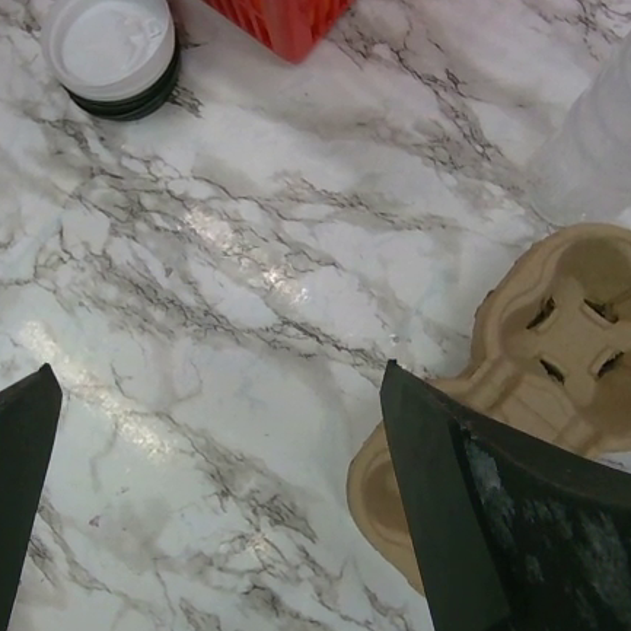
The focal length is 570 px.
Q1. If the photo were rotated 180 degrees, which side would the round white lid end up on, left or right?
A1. Right

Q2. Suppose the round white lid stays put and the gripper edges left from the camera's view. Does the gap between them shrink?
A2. Yes

